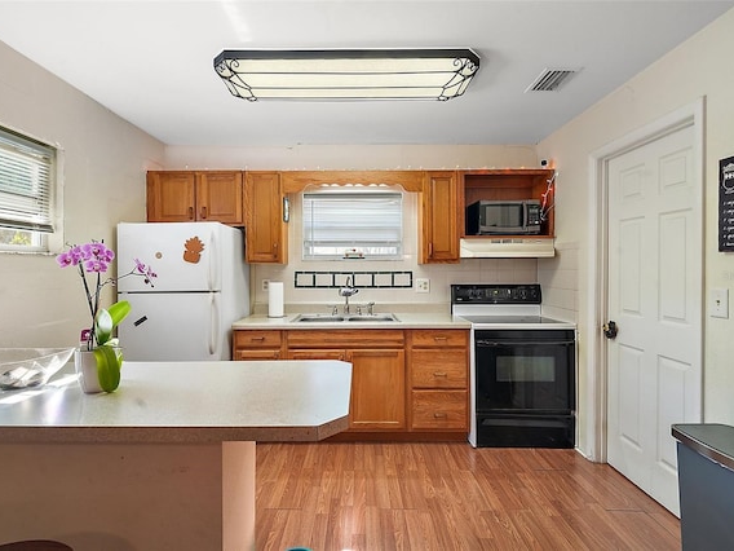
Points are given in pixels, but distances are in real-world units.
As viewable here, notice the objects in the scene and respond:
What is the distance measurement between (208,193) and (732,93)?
3304 millimetres

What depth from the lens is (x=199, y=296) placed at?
288 cm

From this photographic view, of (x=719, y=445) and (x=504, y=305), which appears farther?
(x=504, y=305)

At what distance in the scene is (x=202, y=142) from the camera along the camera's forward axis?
11.9 feet

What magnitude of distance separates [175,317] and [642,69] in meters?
3.25

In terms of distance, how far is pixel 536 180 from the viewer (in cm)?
367

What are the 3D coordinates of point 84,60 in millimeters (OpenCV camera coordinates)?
(-1491, -1135, 2157)

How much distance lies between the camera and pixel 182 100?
269 cm

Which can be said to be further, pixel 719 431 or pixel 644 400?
pixel 644 400

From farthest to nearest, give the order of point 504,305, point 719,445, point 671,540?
1. point 504,305
2. point 671,540
3. point 719,445

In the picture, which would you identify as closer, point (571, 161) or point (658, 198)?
point (658, 198)

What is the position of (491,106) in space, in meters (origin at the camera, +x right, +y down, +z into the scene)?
(0.84, -1.15, 2.86)

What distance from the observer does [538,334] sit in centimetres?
311

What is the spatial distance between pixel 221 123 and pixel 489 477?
3.10 metres

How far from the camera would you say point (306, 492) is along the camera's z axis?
97.3 inches

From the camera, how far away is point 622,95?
2.56m

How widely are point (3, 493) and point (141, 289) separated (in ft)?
5.92

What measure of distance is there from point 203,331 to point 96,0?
1930mm

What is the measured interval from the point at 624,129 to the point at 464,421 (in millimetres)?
2222

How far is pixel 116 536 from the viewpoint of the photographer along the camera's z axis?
1230 mm

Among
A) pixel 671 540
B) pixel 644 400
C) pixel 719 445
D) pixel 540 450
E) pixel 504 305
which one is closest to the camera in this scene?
pixel 719 445

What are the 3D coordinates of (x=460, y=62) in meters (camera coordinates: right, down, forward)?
(0.47, -1.07, 2.10)

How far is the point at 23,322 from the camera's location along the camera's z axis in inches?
81.8
